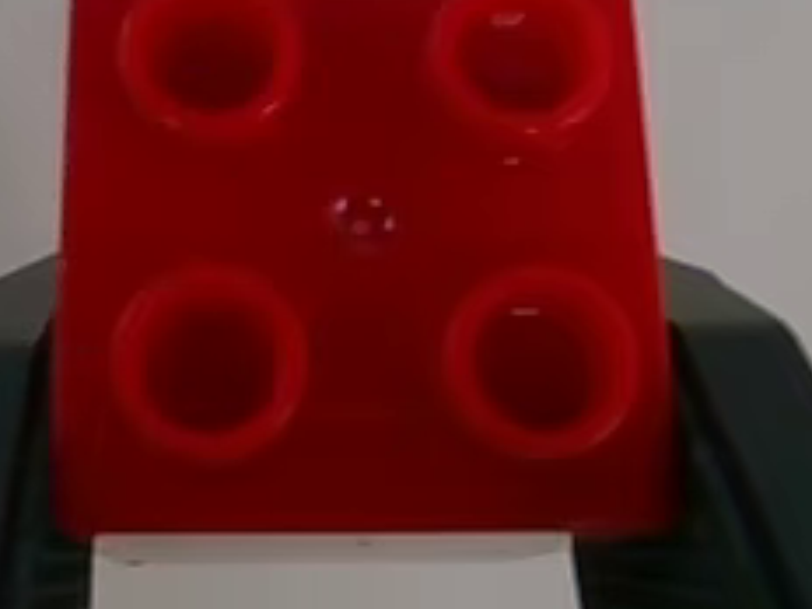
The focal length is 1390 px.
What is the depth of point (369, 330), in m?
0.072
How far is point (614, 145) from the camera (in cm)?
7.5
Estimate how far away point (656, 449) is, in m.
0.071
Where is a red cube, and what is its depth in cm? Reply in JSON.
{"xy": [362, 292], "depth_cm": 7.2}
